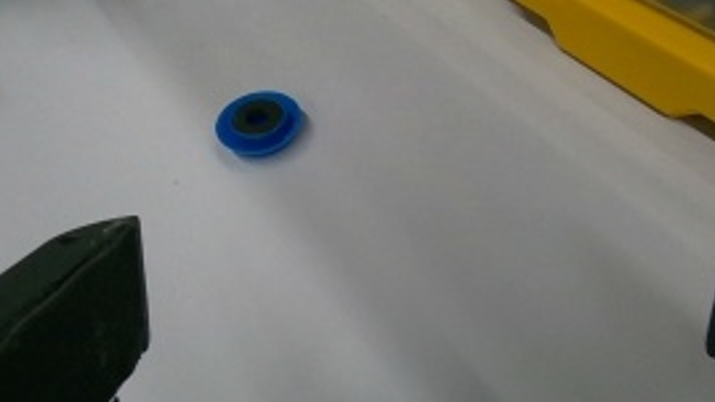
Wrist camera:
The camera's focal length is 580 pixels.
**how wide the blue disc is? Round it. Tell me briefly.**
3 centimetres or so.

